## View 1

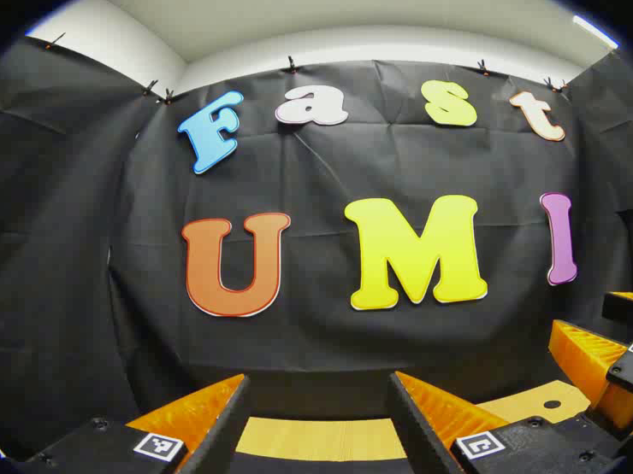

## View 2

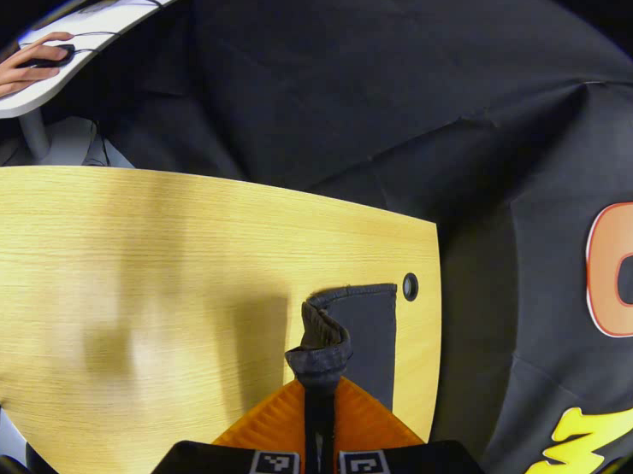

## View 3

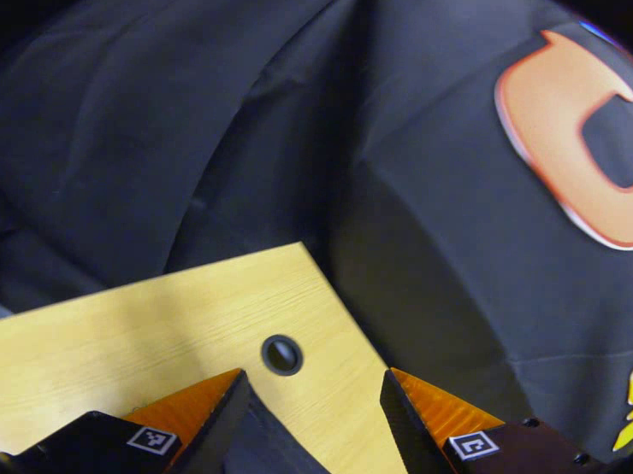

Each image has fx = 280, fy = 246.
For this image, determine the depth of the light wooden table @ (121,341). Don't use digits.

Twenty-four centimetres.

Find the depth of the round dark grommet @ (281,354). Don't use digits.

Thirty-six centimetres.

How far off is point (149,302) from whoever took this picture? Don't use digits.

Twenty-nine centimetres.

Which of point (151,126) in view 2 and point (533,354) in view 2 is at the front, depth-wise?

Point (533,354) in view 2.

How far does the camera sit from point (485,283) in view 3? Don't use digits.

Twenty-five centimetres.

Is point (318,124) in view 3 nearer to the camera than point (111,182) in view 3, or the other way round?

Point (318,124) in view 3.

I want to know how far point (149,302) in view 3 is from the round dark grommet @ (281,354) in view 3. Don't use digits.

Twenty centimetres.

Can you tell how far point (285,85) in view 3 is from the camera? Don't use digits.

Thirty-five centimetres.

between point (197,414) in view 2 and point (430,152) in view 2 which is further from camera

Point (430,152) in view 2.

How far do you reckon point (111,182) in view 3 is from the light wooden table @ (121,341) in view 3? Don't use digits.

Forty-five centimetres.

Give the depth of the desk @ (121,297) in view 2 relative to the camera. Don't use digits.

Nineteen centimetres.

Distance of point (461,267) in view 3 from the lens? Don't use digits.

Twenty-seven centimetres.

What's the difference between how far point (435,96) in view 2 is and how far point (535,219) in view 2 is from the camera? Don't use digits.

Ten centimetres.

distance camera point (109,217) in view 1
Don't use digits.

Sixty-one centimetres.

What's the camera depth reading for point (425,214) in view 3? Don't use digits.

Twenty-nine centimetres.

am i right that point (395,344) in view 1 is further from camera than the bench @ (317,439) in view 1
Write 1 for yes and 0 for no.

1

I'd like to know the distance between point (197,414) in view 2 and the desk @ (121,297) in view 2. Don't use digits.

Fifteen centimetres.

